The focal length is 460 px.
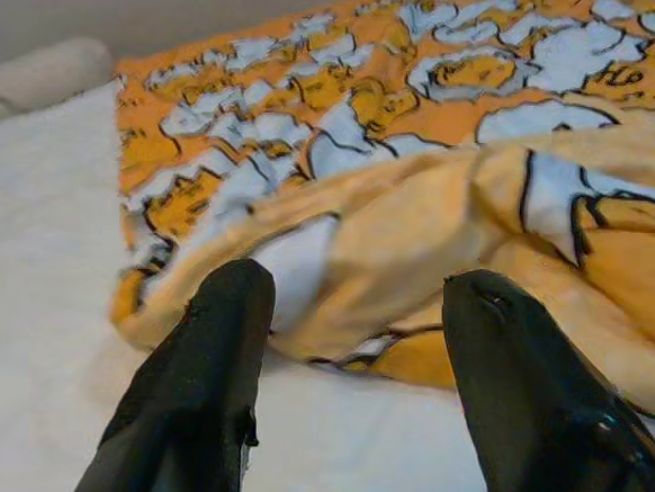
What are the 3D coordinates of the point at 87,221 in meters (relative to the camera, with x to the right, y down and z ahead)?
(-0.311, -0.032, 0.585)

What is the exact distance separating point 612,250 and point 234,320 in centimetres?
28.8

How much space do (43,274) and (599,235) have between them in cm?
54.7

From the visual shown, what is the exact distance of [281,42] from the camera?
1.013 meters

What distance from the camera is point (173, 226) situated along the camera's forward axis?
0.501 m

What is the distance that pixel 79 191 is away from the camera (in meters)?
0.659

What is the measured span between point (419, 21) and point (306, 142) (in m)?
0.547

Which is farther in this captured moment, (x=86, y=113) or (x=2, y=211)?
(x=86, y=113)

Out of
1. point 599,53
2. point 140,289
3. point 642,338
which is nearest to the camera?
point 642,338

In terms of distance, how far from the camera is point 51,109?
1.005 m

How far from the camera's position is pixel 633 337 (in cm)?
27.5

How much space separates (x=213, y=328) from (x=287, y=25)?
1.213 metres

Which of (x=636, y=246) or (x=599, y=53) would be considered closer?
(x=636, y=246)

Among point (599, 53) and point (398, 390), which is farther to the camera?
point (599, 53)

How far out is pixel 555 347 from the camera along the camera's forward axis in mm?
70

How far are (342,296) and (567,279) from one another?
149 mm

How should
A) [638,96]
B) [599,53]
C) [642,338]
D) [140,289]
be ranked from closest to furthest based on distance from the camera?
[642,338], [140,289], [638,96], [599,53]

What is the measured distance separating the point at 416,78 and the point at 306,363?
52.1 cm

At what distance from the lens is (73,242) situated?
553 mm

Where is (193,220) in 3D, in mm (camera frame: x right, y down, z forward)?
(-148, -28, 501)

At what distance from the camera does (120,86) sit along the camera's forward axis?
3.291ft

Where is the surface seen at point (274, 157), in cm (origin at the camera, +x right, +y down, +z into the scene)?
(-6.6, -10.9, 56.3)

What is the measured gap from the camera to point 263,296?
0.097 metres
